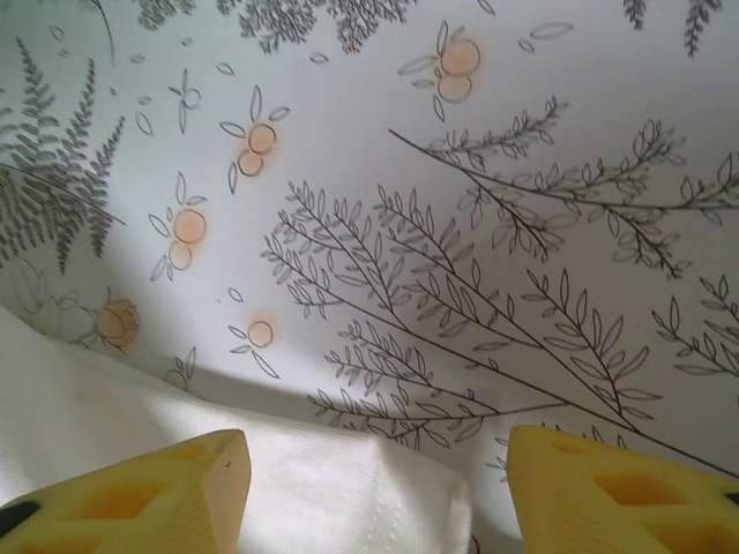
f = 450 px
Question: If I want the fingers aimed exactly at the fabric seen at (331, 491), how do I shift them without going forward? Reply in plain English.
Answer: The horizontal and vertical correction to target the fabric seen at (331, 491) is 1.2 centimetres left and 3.3 centimetres down.

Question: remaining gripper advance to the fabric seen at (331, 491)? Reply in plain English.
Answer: For the fingertips to be even with the fabric seen at (331, 491), the arm must advance 1.6 centimetres.

